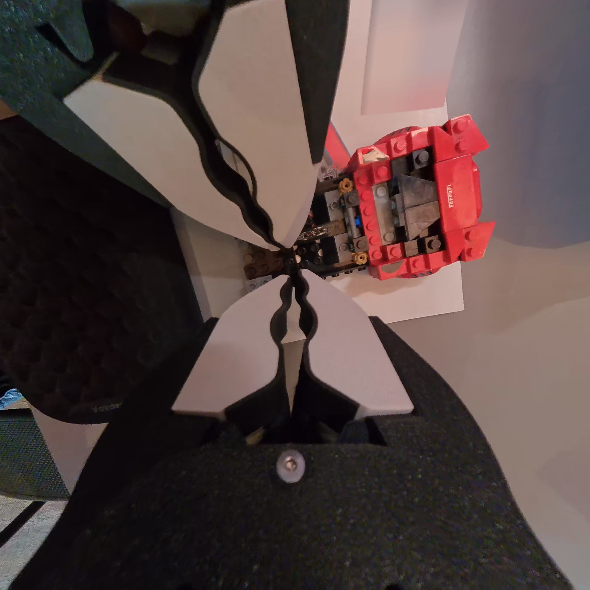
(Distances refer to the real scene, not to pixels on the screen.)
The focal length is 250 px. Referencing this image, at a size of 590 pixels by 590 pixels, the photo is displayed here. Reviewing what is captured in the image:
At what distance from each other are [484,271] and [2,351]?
30.3cm

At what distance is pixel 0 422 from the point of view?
23.6cm

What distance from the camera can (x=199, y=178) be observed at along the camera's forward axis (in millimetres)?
88

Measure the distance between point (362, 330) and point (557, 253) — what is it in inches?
6.22

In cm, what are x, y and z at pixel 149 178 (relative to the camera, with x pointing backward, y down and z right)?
(-8.7, -4.1, -5.1)

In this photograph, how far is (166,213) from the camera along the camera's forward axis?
0.148 meters

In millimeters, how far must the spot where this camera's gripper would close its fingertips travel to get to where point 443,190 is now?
86

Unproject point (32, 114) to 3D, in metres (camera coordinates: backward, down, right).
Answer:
(-0.068, -0.050, -0.072)

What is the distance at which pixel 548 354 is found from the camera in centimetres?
16.8

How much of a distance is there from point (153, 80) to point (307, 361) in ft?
0.292

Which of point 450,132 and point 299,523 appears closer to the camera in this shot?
point 299,523

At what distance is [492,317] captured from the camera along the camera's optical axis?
16.3cm

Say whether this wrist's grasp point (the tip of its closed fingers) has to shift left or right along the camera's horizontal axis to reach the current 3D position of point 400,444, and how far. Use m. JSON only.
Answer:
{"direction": "right", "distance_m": 0.026}

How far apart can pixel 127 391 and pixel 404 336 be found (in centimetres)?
18.3

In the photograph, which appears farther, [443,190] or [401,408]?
[443,190]

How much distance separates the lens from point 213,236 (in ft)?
0.508

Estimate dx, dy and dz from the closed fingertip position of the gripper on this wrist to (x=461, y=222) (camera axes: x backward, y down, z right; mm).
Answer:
(25, -25, 81)

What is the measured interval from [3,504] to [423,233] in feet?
6.377

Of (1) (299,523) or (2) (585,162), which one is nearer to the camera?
(1) (299,523)

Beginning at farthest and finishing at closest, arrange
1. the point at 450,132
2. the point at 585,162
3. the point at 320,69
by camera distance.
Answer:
the point at 585,162, the point at 450,132, the point at 320,69

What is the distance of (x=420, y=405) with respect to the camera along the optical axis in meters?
0.064

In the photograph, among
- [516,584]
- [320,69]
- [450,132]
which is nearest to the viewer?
[516,584]

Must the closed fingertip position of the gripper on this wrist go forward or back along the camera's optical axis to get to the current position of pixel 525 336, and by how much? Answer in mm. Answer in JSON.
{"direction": "forward", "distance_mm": 22}

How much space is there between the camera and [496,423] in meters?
0.179

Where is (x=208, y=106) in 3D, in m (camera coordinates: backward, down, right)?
(-0.068, -0.052, -0.024)

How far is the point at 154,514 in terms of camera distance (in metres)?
0.043

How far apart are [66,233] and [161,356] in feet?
0.283
